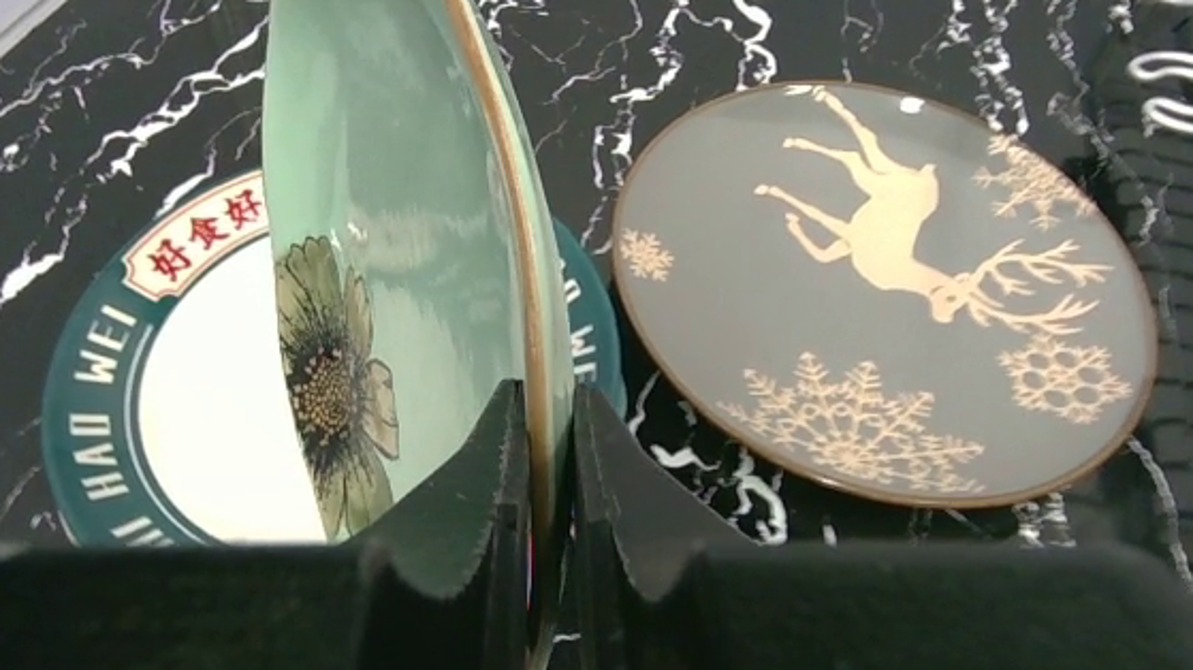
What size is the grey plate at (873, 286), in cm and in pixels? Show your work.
Actual span ≈ 20.9 cm
Edge pixels: (619, 206), (1149, 383)
Span in pixels = √((1149 - 619)² + (383 - 206)²) = 559 px
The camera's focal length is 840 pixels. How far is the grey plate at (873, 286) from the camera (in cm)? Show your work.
Depth = focal length × actual span / span in pixels = 840 × 20.9 / 559 = 31.4 cm
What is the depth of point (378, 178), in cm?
20.3
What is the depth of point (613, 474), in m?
0.100
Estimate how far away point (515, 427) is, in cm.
12.0
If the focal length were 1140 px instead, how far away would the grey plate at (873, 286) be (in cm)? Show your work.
Depth = focal length × actual span / span in pixels = 1140 × 20.9 / 559 = 42.6 cm
